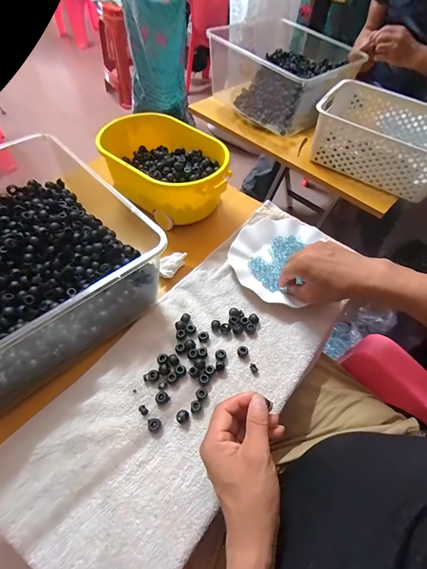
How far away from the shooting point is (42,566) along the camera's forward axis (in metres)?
0.270

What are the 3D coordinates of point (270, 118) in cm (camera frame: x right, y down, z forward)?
(14.9, -41.8, 75.2)

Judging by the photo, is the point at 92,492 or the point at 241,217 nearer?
the point at 92,492

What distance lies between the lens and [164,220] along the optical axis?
20.67 inches

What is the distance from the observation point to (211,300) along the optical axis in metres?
0.447

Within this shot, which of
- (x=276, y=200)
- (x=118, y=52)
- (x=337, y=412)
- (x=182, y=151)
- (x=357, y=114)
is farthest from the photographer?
(x=118, y=52)

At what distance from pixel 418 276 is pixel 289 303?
0.167m

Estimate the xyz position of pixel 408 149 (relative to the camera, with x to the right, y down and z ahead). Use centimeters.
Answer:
(38.1, -26.0, 55.9)

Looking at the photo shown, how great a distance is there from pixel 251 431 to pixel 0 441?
292mm

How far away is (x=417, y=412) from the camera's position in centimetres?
39.2

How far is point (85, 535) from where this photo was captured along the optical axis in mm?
281

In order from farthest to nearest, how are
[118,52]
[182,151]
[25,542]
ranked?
[118,52] > [182,151] > [25,542]

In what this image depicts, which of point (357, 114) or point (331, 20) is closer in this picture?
point (357, 114)

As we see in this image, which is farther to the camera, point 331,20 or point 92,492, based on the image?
point 331,20

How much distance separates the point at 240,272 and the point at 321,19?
5.662 ft

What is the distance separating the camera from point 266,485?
0.238 metres

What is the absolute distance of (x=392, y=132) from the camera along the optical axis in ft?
2.372

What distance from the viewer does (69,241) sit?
1.386ft

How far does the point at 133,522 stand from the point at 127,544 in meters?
0.018

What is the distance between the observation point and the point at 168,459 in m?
0.324

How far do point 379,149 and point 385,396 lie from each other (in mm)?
484

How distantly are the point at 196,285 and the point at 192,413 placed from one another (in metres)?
0.194

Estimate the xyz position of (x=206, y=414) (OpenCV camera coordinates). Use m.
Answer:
(-0.008, 0.166, 0.354)
